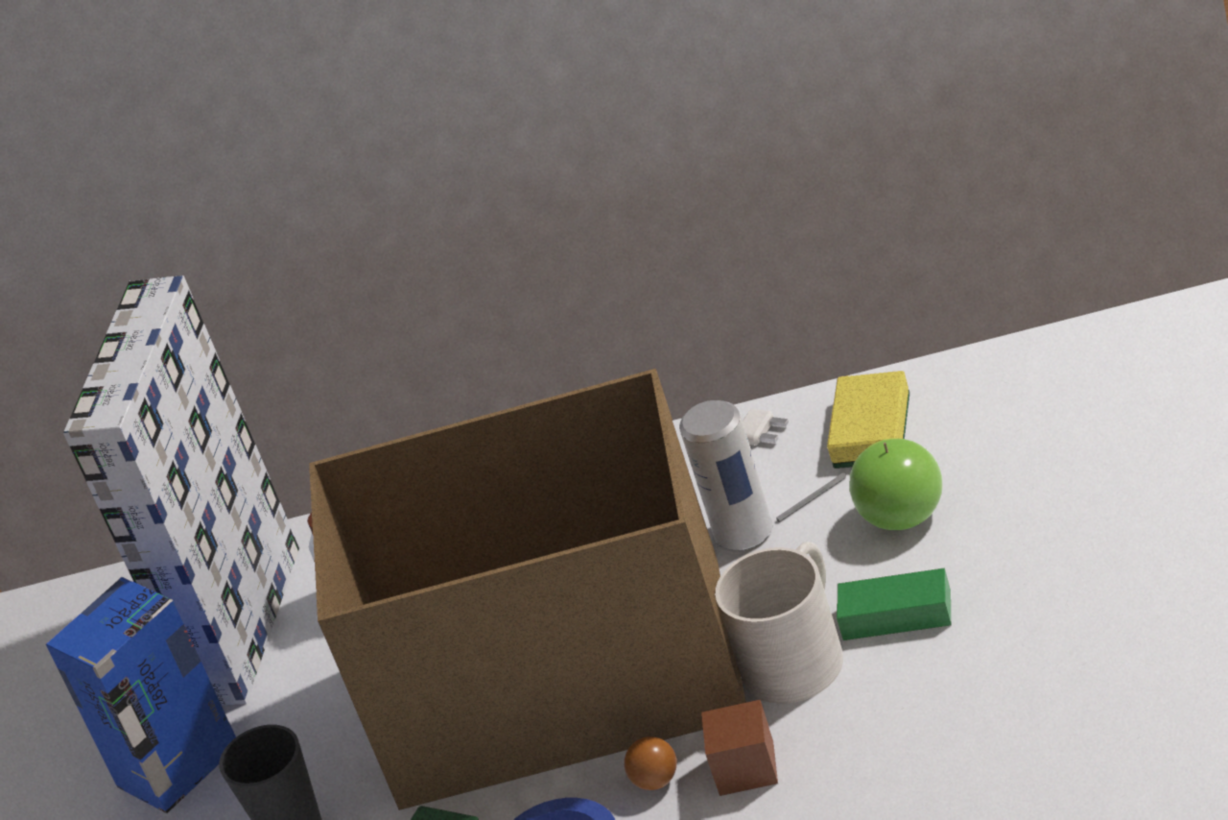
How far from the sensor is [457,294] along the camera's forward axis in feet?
10.913

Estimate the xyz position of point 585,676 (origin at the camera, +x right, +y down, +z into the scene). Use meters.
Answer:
(-0.023, 0.215, 2.687)

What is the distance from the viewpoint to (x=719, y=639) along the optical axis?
2.678 m

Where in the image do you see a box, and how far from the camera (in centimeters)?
(893, 604), 275.2 centimeters

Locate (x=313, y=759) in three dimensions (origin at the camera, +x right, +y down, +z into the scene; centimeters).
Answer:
(-25.5, 29.6, 283.0)

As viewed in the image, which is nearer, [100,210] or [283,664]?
[283,664]

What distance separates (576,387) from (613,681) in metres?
0.758

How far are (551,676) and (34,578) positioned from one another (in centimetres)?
99.7

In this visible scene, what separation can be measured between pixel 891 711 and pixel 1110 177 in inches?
32.11

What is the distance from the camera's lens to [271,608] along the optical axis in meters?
2.976

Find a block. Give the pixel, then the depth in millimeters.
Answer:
[740,748], 2642 millimeters

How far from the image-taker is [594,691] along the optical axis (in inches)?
106.23

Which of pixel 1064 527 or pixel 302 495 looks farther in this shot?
pixel 302 495

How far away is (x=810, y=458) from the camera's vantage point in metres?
2.964

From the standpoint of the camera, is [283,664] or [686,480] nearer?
[686,480]

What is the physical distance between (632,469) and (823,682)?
0.247 meters

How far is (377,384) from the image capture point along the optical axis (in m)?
3.387

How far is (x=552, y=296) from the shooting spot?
333.7 cm

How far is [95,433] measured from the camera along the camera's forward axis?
2717mm
